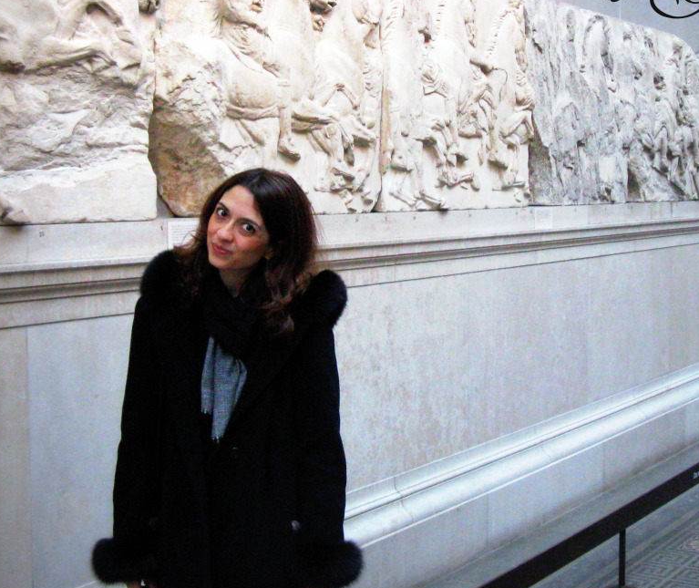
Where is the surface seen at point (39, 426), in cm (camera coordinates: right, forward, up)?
(-99, 331, -42)

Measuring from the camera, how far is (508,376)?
5585mm

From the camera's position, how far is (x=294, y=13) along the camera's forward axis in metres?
4.00

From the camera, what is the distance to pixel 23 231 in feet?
10.3

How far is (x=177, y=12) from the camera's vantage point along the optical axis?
3.63 m

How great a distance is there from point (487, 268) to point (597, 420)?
166 centimetres

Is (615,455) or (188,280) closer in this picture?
(188,280)

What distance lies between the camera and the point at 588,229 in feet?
20.2

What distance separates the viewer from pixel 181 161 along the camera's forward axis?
3.69 metres

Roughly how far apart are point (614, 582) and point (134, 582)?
318 centimetres

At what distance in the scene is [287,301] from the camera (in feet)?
7.75

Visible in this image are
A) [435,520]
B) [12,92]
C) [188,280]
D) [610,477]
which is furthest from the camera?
[610,477]

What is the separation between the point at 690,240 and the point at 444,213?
337 centimetres

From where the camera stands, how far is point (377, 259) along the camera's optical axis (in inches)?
179

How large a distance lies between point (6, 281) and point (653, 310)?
5127 millimetres

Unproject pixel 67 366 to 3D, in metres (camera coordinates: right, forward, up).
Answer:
(-0.92, 3.37, -0.23)

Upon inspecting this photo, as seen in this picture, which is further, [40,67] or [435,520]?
[435,520]

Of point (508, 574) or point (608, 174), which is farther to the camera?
point (608, 174)

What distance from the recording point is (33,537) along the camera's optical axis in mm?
3335

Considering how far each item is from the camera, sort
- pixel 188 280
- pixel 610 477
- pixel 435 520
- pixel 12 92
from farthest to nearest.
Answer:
pixel 610 477, pixel 435 520, pixel 12 92, pixel 188 280

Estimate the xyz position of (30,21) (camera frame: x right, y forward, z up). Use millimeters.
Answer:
(-977, 3107, 838)

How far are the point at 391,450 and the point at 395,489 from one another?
0.61ft

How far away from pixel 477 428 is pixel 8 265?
294 centimetres
